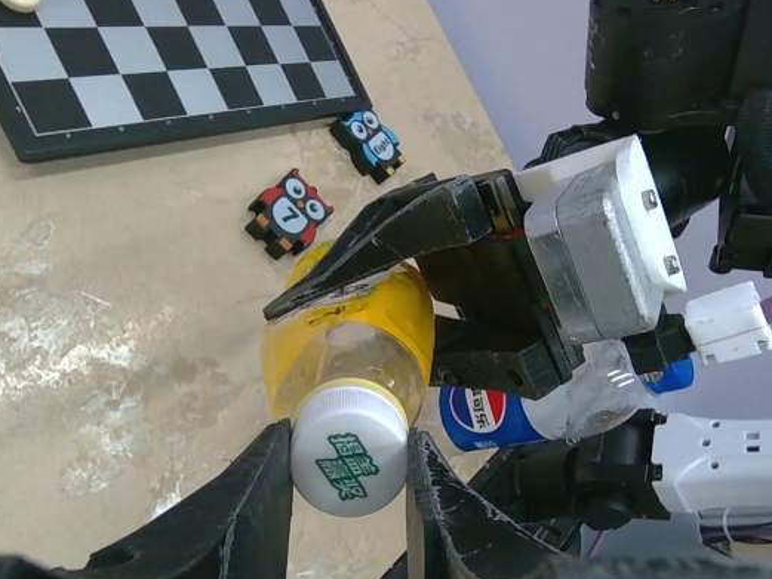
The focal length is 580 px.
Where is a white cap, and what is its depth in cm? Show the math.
Pixel: (348, 436)
Edge pixels: (346, 516), (352, 381)
Apparent size = √((352 − 346)² + (516 − 381)²) = 135 px
Physical size ≈ 3.5 cm
Distance = focal length × physical size ÷ apparent size = 580 × 3.5 ÷ 135 = 15.0 cm
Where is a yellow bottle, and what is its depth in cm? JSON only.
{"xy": [348, 359], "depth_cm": 16.9}
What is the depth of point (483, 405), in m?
0.40
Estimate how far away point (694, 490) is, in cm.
42.9
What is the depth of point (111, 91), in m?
0.39
